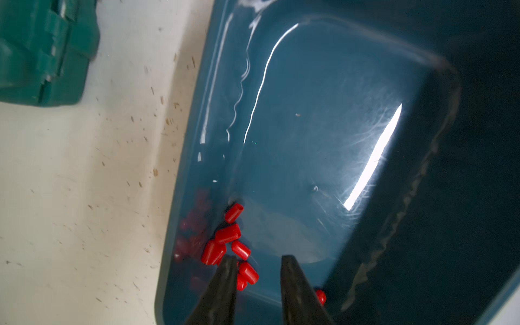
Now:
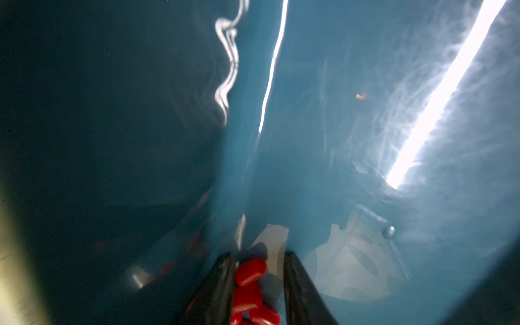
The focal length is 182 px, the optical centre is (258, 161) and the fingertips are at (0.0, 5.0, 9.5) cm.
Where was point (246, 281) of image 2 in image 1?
[230, 218]
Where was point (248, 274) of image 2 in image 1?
[232, 213]
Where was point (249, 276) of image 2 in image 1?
[232, 214]
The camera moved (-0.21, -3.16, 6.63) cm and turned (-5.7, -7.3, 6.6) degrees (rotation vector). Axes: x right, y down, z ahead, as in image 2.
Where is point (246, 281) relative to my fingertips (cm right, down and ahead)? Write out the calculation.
In image 1: (230, 218)
Lens distortion: small
Without the rotation = (230, 218) rotated by (5.7, 7.3, -6.6) degrees = (259, 200)
Shift in y = 200 - 281 = -81 px
Pixels from centre = 200 - 161 = 39 px
Depth = (focal length · move down - pixels from centre · move ahead) / shift = (182 · (-3.16) - 39 · 6.63) / (-81) = (-575.12 - 258.57) / (-81) = -833.69 / (-81) = 10.3 cm
Right of the camera ≈ -0.7 cm
Down from the camera ≈ 6.4 cm
Offset = (right, down, depth) - fingertips = (-0.7, 6.4, 10.3) - (0.0, 5.0, 9.5) = (-0.7, 1.4, 0.8) cm
If I closed now, would that point be between the fingertips? maybe
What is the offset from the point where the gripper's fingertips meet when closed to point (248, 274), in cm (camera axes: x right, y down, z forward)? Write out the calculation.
In image 1: (232, 213)
Lens distortion: small
Without the rotation = (232, 213) rotated by (5.7, 7.3, -6.6) degrees = (261, 195)
Shift in y = 195 - 274 = -79 px
Pixels from centre = 195 - 161 = 34 px
Depth = (focal length · move down - pixels from centre · move ahead) / shift = (182 · (-3.16) - 34 · 6.63) / (-79) = (-575.12 - 225.42) / (-79) = -800.54 / (-79) = 10.1 cm
Right of the camera ≈ -0.5 cm
Down from the camera ≈ 5.9 cm
Offset = (right, down, depth) - fingertips = (-0.5, 5.9, 10.1) - (0.0, 5.0, 9.5) = (-0.5, 0.9, 0.6) cm
If I closed now, would that point be between the fingertips? maybe
